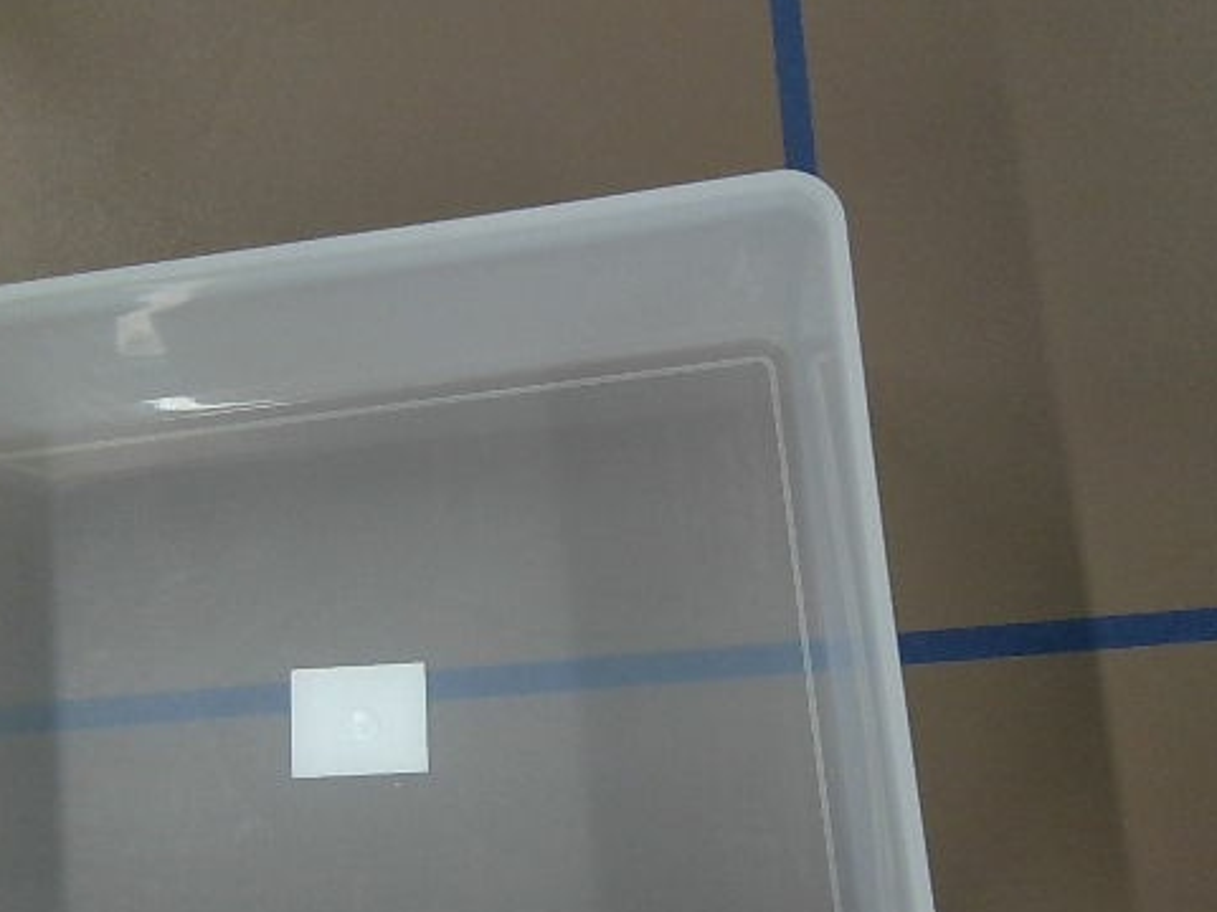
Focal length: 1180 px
Question: I'm curious how wide the small white square label is. Measure in centimetres. No need to be exact.
Answer: ~5 cm

Question: What depth would a depth sensor at the camera report for the small white square label? Measure in centimetres. No need to be exact.
Answer: ~38 cm

